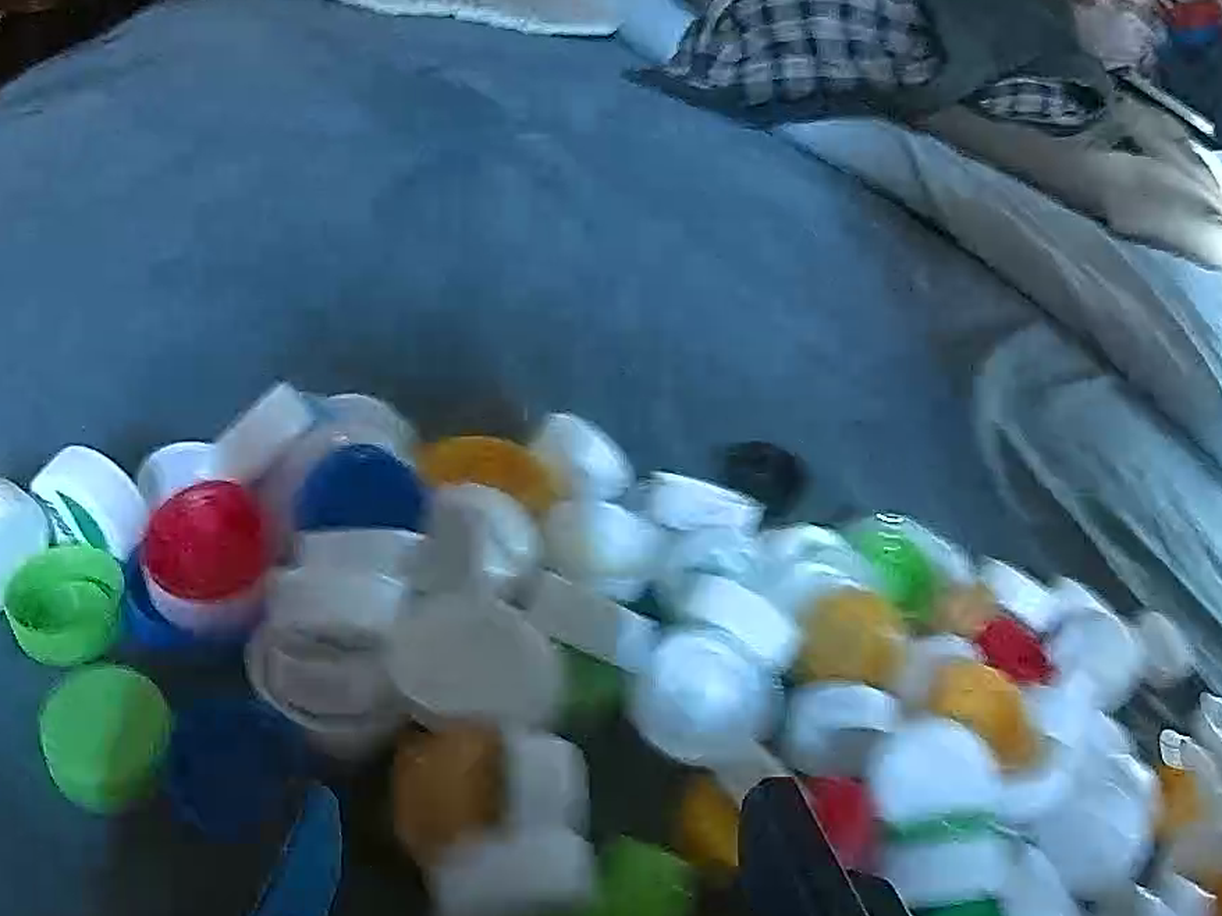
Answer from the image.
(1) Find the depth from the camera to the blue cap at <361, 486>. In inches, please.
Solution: 7.3
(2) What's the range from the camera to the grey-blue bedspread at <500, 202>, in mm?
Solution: 380
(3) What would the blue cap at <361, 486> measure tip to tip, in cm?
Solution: 2.8
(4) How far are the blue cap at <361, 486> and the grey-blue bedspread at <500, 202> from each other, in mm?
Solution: 253
